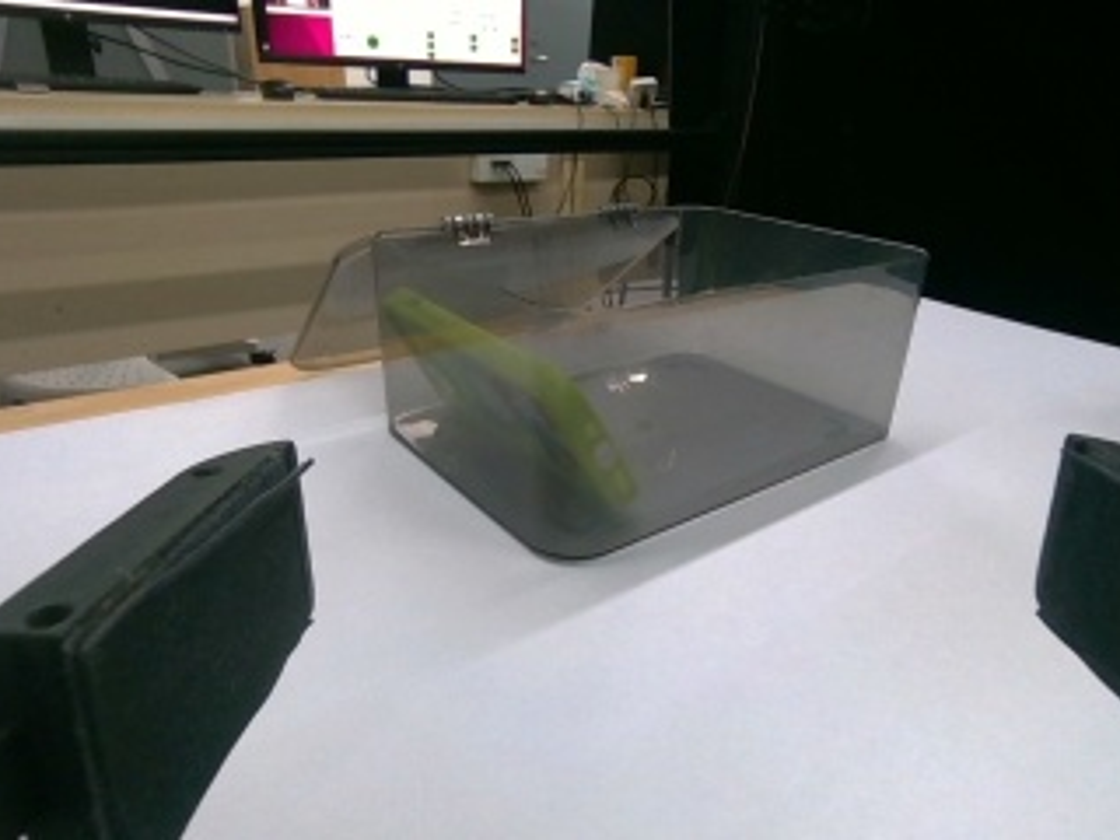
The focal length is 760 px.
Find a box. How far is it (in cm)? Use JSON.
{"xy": [645, 358], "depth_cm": 26.4}
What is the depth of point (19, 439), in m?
0.359
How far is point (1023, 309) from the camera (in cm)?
132.9
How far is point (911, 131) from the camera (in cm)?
142.9
